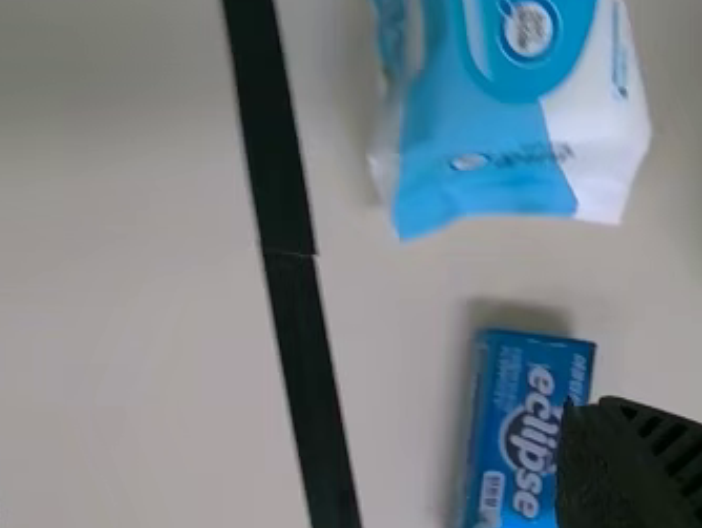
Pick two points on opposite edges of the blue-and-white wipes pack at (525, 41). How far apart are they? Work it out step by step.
True size: about 8.0 cm
Opposite edges: (379, 53), (628, 34)
Apparent size = sqrt((628 - 379)^2 + (53 - 34)^2) = 250 px
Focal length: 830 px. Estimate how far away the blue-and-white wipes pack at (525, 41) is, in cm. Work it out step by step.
Depth = focal length * true size / apparent size = 830 * 8.0 / 250 = 26.6 cm
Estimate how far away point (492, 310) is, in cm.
29.8
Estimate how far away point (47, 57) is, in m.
0.277
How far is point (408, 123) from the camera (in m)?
0.249
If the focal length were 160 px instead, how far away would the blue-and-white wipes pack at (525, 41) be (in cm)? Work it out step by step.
Depth = focal length * true size / apparent size = 160 * 8.0 / 250 = 5.1 cm
